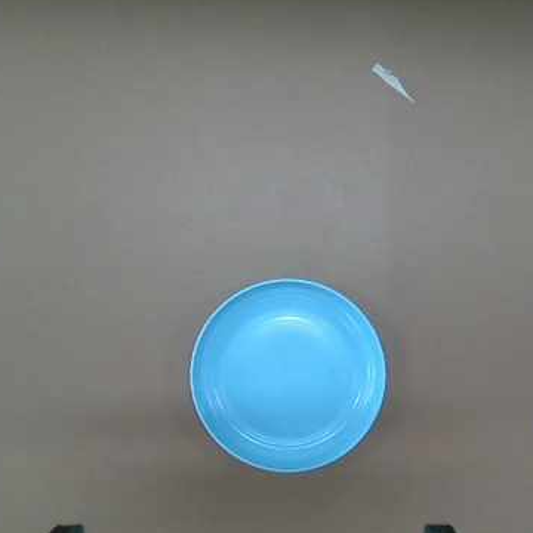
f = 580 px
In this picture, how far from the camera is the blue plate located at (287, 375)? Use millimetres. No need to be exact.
597 millimetres.

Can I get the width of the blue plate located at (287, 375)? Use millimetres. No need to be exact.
197 millimetres.

